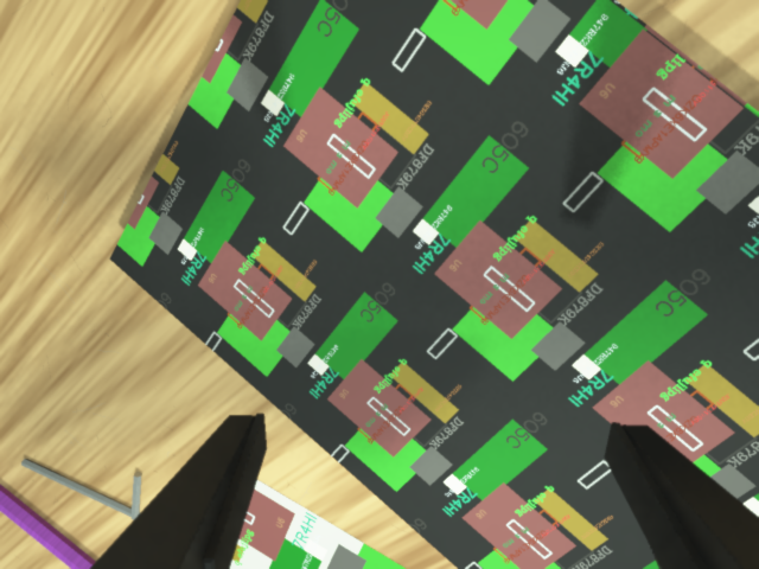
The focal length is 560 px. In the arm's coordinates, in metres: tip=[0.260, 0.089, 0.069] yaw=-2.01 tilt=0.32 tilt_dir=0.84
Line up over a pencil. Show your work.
Pencil: at (43, 531)
Where the gripper would land: (481, 331)
Offset right in the image ~ -0.216 m
Offset up in the image ~ -0.147 m
Image right, in the arm's axes = (cos(yaw), sin(yaw)) = (cos(-2.01), sin(-2.01)) = (-0.425, -0.905)
Image up, in the arm's axes = (-sin(yaw), cos(yaw)) = (0.905, -0.425)
Move = offset right * image right + offset up * image up = -0.216 * (-0.425, -0.905) + (-0.147) * (0.905, -0.425) = (-0.041, 0.258) m
New position = tip + move = (0.260, 0.089) + (-0.041, 0.258) = (0.219, 0.347) m
Length of the move = sqrt((-0.041)**2 + 0.258**2) = 0.261 m
Lined up already (within 0.02 m)? 0.261 >= 0.02, so no
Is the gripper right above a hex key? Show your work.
Hex key: at (90, 491)
Where the gripper would land: (481, 331)
Offset right in the image ~ -0.184 m
Offset up in the image ~ -0.116 m
Image right, in the arm's axes = (cos(yaw), sin(yaw)) = (cos(-2.01), sin(-2.01)) = (-0.425, -0.905)
Image up, in the arm's axes = (-sin(yaw), cos(yaw)) = (0.905, -0.425)
Move = offset right * image right + offset up * image up = -0.184 * (-0.425, -0.905) + (-0.116) * (0.905, -0.425) = (-0.027, 0.216) m
New position = tip + move = (0.260, 0.089) + (-0.027, 0.216) = (0.233, 0.305) m
Length of the move = sqrt((-0.027)**2 + 0.216**2) = 0.218 m
Lined up (within 0.02 m)? 0.218 >= 0.02, so no
